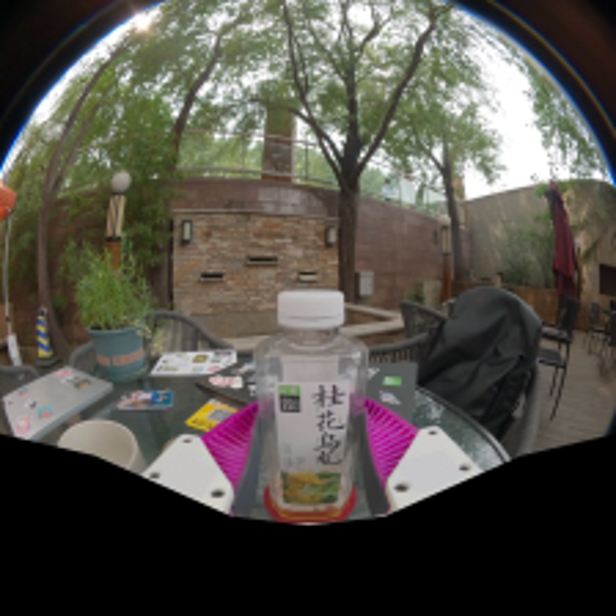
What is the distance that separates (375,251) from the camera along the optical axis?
12.658ft

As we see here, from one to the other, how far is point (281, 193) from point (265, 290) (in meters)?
1.504

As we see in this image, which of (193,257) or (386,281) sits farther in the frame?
(386,281)

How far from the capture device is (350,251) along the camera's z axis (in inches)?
148.43

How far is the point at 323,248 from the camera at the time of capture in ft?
12.324

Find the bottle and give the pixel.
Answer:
[314, 408]

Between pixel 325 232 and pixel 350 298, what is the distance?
114.4 cm

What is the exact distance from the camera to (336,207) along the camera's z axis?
377.8 centimetres

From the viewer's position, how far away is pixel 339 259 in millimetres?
3858

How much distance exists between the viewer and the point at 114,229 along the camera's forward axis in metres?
1.693

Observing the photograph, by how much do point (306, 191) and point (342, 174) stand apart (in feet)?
2.122

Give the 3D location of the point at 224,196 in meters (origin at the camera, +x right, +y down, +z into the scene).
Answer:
(-1.223, -1.576, 3.033)

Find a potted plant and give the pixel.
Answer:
[111, 306]

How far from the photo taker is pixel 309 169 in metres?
3.462

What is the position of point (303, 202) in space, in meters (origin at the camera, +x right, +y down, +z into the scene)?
(-0.089, -1.649, 3.546)

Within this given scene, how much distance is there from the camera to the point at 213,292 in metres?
3.145

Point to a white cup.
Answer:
(103, 441)

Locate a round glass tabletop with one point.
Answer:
(158, 422)

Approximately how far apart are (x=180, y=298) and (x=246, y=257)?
1.102 metres

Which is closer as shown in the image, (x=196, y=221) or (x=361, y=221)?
(x=196, y=221)
